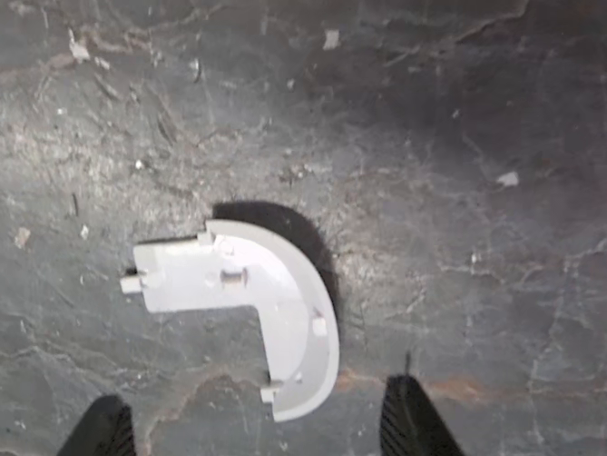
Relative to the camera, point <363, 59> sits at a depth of 0.144 m.
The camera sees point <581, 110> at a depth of 0.147 m.
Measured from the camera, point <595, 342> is 0.171 m away.
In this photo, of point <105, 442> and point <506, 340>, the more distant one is point <506, 340>.
